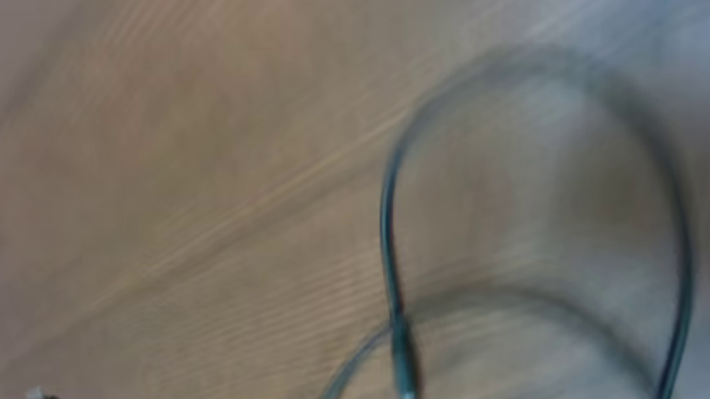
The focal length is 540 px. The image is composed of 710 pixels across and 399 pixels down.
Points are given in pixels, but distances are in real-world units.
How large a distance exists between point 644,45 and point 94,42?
29.6 centimetres

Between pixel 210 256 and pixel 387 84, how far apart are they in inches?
5.65

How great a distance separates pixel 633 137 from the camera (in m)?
0.188

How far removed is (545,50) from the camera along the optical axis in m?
0.199

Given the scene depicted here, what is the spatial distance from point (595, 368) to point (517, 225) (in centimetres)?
6.3

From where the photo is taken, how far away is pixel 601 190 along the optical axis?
0.195m

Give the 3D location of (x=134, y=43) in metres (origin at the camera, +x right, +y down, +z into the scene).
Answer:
(-0.126, -0.089, 0.309)

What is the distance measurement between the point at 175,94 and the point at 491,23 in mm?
176

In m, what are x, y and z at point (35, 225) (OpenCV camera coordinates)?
(-0.238, 0.019, 0.392)

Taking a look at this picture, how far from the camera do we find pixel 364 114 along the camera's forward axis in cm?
24.0

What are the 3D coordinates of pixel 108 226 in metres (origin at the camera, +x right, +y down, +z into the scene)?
(-0.162, 0.018, 0.347)

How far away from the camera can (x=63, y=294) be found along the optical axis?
38.7 centimetres

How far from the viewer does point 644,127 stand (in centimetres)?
18.6

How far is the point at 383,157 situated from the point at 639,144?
0.100 meters

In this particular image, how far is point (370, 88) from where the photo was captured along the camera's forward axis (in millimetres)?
237

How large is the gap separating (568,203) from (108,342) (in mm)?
318

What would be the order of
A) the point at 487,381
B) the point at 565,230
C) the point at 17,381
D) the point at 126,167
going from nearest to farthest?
the point at 565,230 < the point at 487,381 < the point at 126,167 < the point at 17,381

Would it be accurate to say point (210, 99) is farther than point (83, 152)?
No

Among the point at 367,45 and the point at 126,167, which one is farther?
the point at 126,167

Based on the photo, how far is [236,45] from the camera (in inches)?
10.69

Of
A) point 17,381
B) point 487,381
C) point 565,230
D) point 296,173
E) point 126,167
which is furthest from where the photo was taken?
point 17,381

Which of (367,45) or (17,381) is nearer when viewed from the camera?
(367,45)

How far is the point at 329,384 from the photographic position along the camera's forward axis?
0.893 ft
